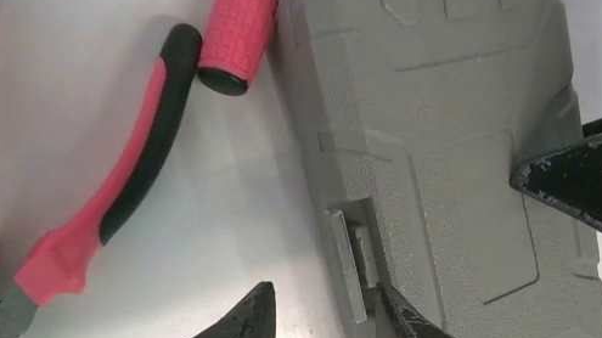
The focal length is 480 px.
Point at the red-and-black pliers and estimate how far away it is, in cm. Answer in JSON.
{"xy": [117, 189], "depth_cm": 16.1}
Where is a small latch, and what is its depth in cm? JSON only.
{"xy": [352, 259], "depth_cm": 18.1}
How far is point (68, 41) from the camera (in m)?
0.17
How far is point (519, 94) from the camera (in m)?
0.20
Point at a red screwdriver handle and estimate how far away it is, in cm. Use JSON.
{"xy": [242, 12], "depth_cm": 17.0}
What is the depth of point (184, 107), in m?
0.17
